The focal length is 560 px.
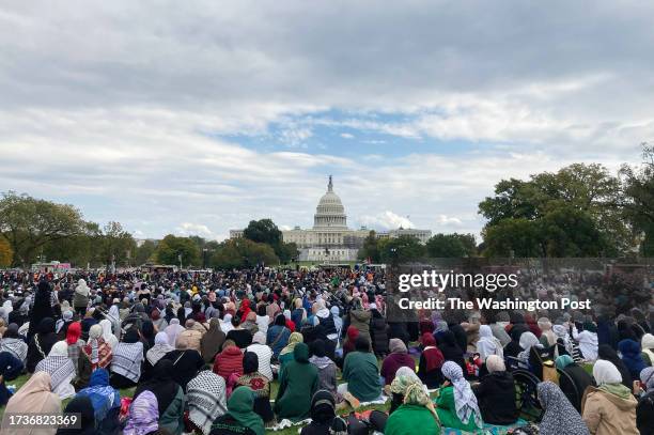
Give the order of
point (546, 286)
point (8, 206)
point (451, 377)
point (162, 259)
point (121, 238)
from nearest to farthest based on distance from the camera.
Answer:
point (451, 377) < point (546, 286) < point (8, 206) < point (121, 238) < point (162, 259)

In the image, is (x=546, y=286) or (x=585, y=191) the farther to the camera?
(x=585, y=191)

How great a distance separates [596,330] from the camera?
12383 millimetres

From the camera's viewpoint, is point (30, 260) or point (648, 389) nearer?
point (648, 389)

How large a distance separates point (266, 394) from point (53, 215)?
170ft

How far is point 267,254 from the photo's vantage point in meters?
74.9

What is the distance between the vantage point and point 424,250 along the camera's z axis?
77.4 meters

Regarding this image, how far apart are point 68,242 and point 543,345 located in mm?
54422

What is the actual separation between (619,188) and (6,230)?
2058 inches

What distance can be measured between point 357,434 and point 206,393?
80.2 inches

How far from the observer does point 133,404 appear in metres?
6.08

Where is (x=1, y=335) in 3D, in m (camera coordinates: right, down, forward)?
(-6.20, 2.24, 10.73)

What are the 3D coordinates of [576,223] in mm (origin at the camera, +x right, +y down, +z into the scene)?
(15893, 408, 35844)

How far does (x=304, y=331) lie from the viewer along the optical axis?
11.2 metres

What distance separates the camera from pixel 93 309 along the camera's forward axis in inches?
517

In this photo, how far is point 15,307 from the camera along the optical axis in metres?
15.5

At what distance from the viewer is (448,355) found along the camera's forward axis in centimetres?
934

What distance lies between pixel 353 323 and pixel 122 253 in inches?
2299

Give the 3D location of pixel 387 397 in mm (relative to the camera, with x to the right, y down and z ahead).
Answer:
(918, 2729, 8555)

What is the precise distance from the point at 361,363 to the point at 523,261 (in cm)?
1698

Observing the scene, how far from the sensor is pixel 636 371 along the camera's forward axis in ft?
27.9

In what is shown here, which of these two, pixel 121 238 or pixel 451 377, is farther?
pixel 121 238

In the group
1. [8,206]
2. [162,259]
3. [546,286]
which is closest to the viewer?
[546,286]
